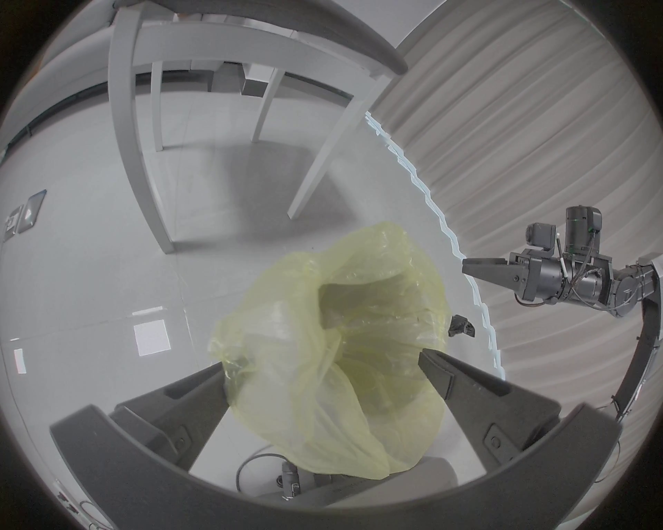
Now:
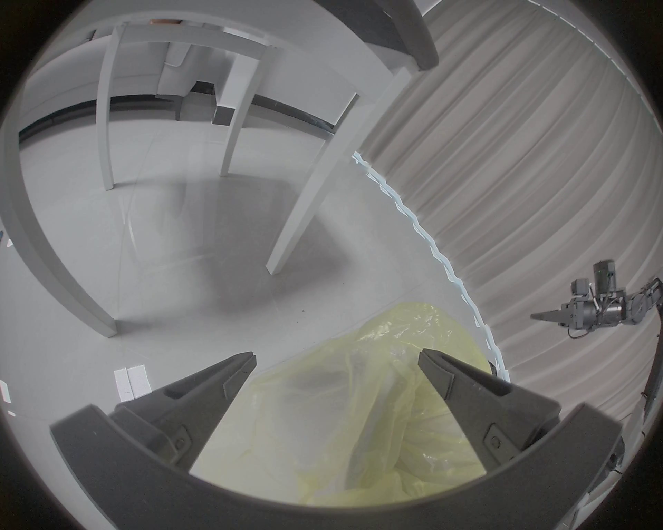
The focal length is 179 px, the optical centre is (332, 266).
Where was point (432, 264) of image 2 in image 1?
[438, 235]
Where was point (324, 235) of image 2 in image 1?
[336, 195]
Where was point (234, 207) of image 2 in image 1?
[263, 167]
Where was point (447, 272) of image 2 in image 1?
[453, 246]
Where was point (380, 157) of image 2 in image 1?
[400, 130]
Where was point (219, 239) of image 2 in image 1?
[252, 191]
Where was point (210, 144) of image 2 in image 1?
[239, 113]
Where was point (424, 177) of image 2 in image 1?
[441, 153]
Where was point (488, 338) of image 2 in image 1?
[484, 315]
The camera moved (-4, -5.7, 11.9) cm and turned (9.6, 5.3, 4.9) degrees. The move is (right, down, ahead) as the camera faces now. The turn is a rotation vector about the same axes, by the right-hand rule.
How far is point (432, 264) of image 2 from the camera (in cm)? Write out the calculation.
Match in image 1: (438, 235)
Lens distortion: too large to triangulate
Estimated depth ~ 99.3 cm
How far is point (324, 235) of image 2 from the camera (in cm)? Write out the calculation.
Match in image 1: (336, 195)
Lens distortion: small
Without the rotation = (336, 195) rotated by (-9.6, -5.3, -4.9) degrees = (315, 228)
Shift in x = 315 - 324 = -9 px, too small to triangulate
Estimated depth ~ 56.7 cm
